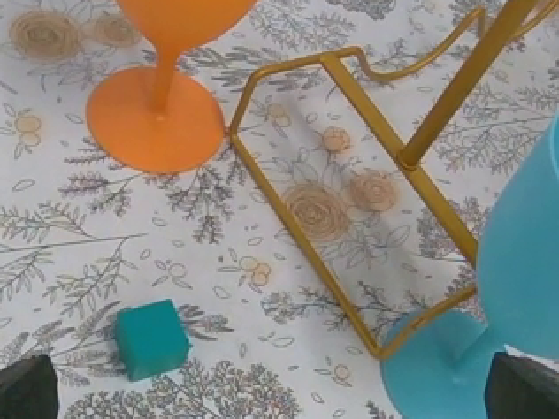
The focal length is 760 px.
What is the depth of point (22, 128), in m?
0.395
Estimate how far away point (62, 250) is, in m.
0.366
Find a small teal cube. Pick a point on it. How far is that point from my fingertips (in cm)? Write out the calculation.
Where the fingertips would meet: pixel (271, 374), depth ~ 14.9 cm
Small teal cube: pixel (145, 327), depth ~ 33.1 cm
Ahead = object depth - fingertip depth = 33.1 - 14.9 = 18.2 cm
Right of the fingertips ~ -5.7 cm
Down from the fingertips ~ 0.3 cm
Straight-line distance = sqrt(ahead**2 + right**2 + down**2) = sqrt(18.2**2 + (-5.7)**2 + 0.3**2) = 19.1 cm
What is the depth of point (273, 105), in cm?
44.7
